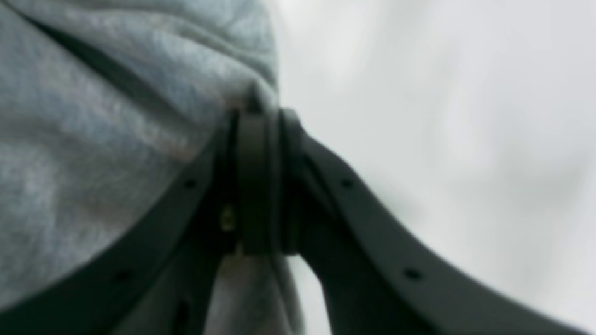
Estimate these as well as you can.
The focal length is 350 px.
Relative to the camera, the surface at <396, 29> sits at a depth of 142 mm.
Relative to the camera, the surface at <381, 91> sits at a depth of 143 mm.
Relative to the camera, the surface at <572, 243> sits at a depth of 153 mm.
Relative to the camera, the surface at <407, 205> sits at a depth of 147 mm.
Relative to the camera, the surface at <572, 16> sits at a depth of 149 mm.
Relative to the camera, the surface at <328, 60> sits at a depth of 142 mm.
